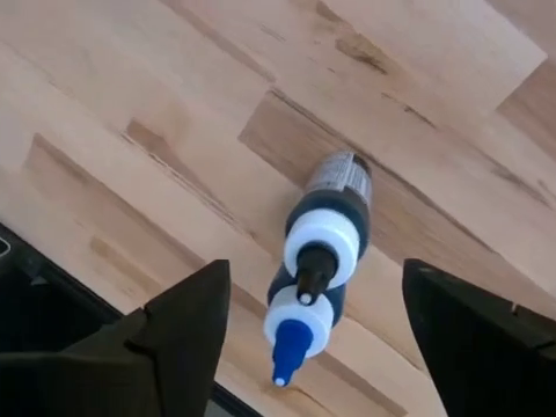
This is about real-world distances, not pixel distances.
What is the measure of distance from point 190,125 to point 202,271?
154 millimetres

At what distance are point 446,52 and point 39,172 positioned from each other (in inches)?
10.83

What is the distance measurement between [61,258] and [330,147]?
23.1 centimetres

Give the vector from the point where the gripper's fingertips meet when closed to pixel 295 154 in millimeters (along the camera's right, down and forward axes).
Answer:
(-1, -51, 112)

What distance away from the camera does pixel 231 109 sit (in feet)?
0.72

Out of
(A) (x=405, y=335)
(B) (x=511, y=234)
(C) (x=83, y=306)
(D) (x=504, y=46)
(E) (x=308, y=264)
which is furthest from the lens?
(C) (x=83, y=306)

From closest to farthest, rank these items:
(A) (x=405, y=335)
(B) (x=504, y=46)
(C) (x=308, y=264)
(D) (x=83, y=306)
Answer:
(C) (x=308, y=264) → (B) (x=504, y=46) → (A) (x=405, y=335) → (D) (x=83, y=306)

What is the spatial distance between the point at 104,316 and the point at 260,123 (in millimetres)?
209

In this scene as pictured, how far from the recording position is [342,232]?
0.437 feet

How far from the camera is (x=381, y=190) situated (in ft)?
0.71

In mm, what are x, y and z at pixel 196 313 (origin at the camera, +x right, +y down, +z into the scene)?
(-17, 21, 76)

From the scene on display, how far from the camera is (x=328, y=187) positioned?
0.523 feet

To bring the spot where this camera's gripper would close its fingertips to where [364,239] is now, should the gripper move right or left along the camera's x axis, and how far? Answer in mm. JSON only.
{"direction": "right", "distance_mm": 22}

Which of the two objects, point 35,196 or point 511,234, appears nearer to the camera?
point 511,234

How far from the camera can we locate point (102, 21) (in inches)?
8.67

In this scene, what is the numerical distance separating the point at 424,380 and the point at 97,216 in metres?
0.26

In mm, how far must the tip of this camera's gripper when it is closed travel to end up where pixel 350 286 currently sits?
142

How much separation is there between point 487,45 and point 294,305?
0.15m

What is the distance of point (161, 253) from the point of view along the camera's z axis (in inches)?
10.67

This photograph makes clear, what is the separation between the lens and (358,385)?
0.27 metres

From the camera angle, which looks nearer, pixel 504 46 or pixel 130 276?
pixel 504 46

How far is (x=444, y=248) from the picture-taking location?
8.60 inches

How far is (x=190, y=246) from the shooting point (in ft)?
0.86

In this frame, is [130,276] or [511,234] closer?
[511,234]

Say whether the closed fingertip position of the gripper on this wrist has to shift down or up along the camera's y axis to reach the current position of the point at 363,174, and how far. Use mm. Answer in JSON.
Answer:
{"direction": "up", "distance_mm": 36}

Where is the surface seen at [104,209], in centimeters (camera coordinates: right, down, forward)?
(-12.4, 0.0, 26.9)

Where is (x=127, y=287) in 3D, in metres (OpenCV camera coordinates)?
(-0.117, 0.062, 0.291)
